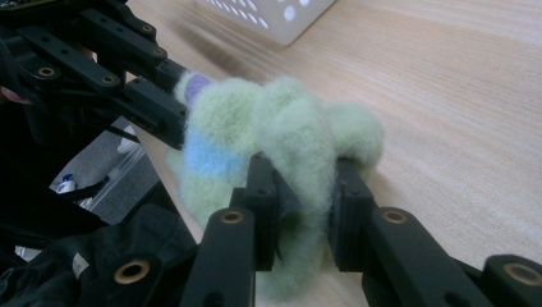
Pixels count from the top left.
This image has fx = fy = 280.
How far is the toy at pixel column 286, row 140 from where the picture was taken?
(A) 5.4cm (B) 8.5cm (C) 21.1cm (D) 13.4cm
B
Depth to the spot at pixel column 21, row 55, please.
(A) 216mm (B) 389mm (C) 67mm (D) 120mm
D
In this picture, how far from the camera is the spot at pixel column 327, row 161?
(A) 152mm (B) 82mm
B
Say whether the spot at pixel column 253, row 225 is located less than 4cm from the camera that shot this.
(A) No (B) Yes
A
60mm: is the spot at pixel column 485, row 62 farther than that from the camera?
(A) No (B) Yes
B
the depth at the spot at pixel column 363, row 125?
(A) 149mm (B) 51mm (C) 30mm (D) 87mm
D
